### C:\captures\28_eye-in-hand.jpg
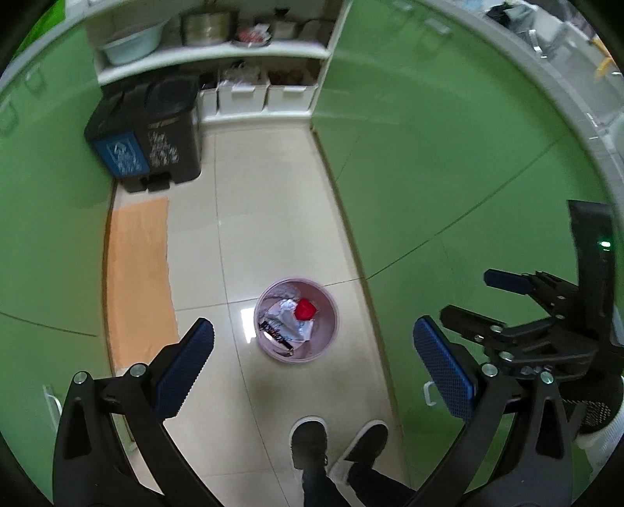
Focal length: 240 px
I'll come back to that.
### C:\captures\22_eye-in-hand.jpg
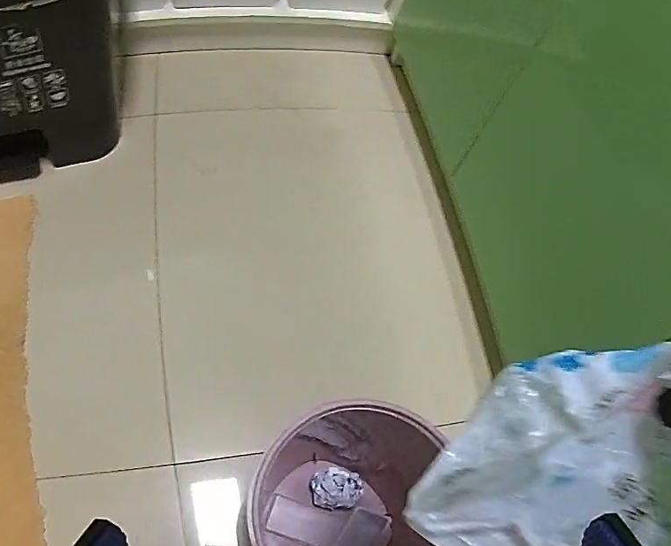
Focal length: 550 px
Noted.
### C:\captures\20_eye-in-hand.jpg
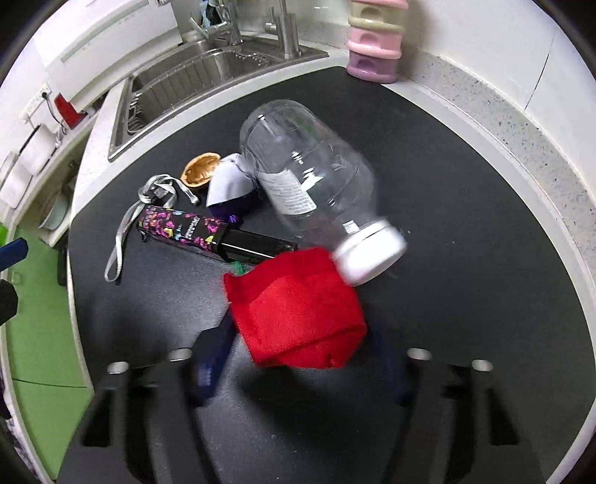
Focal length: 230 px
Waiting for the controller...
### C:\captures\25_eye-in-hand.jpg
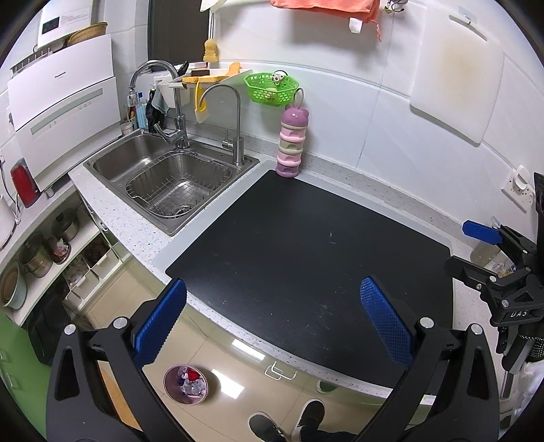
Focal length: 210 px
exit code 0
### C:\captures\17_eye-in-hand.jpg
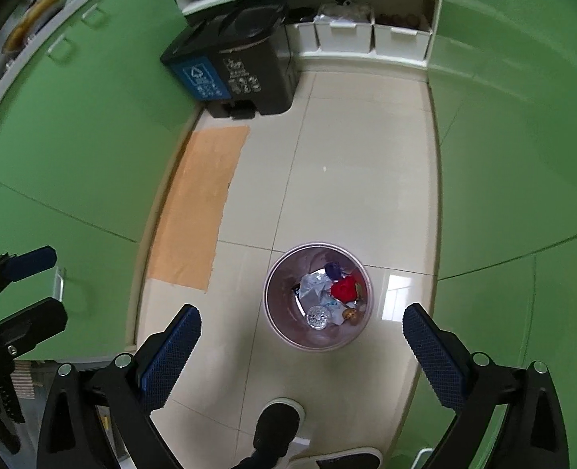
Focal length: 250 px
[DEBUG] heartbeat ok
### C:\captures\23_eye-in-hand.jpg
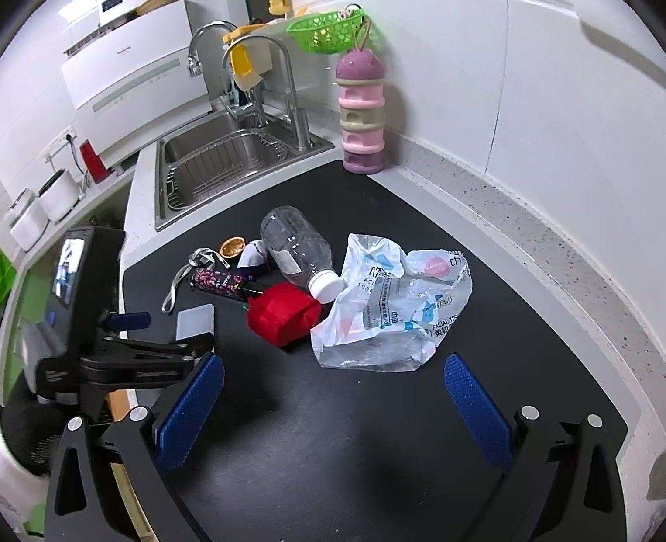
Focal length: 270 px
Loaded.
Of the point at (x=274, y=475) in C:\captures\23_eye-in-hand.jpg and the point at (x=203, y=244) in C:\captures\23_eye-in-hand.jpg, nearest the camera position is the point at (x=274, y=475) in C:\captures\23_eye-in-hand.jpg.
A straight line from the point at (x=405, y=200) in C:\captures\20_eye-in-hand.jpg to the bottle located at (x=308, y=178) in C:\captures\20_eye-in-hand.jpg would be 9.0 cm long.
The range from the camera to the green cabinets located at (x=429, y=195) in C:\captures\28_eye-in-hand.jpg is 45.2 cm.
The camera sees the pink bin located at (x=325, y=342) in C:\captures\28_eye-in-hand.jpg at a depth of 58.7 cm.
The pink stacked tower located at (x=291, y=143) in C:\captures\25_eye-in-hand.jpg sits 55.7 cm from the camera.
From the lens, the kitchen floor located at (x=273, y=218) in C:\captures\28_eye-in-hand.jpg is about 85.5 cm away.
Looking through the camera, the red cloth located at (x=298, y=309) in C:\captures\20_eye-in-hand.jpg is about 8.4 cm away.
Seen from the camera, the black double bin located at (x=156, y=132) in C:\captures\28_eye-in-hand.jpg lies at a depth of 55.4 cm.
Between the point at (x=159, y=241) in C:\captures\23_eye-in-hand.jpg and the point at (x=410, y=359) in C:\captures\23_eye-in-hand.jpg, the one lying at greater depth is the point at (x=159, y=241) in C:\captures\23_eye-in-hand.jpg.
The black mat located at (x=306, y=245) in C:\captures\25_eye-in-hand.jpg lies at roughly 46.0 cm from the camera.
